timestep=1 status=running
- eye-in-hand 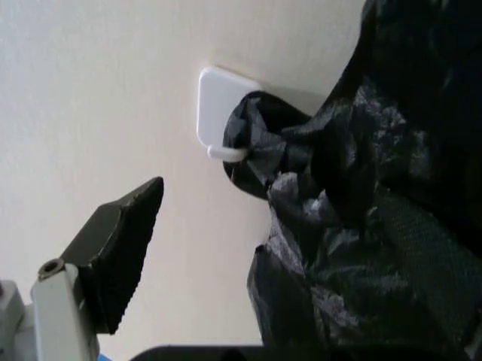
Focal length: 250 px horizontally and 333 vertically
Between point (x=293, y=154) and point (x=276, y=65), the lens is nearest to point (x=293, y=154).
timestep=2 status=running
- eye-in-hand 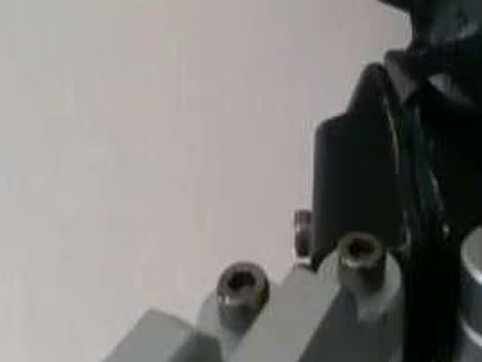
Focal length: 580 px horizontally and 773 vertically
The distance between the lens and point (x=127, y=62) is 26cm.
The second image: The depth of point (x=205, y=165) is 26cm.
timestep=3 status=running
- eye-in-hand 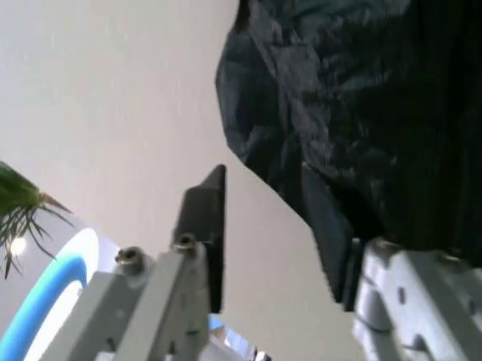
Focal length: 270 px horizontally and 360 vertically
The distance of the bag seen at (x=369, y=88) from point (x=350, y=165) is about 4cm.
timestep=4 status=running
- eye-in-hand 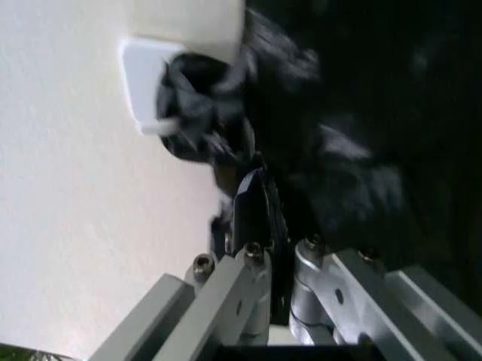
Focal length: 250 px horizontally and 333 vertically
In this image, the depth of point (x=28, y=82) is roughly 19cm.
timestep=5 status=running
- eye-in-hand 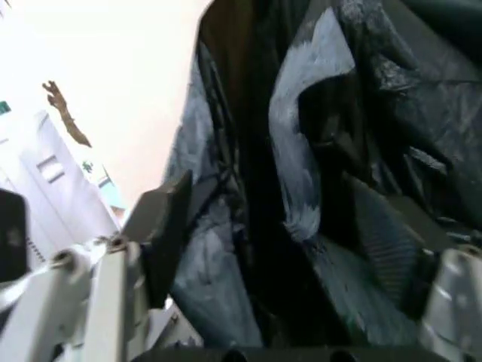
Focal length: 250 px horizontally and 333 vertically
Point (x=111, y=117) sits 50cm from the camera.
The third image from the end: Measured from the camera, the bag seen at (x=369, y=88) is 17cm away.
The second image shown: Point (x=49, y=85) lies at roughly 30cm from the camera.
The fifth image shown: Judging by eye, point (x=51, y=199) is 104cm from the camera.
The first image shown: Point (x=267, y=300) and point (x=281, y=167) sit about 9cm from each other.
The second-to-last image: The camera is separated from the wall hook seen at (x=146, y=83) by 17cm.
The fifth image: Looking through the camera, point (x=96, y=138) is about 57cm away.
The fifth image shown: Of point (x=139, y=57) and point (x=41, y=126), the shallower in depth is point (x=139, y=57).
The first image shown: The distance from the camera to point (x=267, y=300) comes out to 19cm.
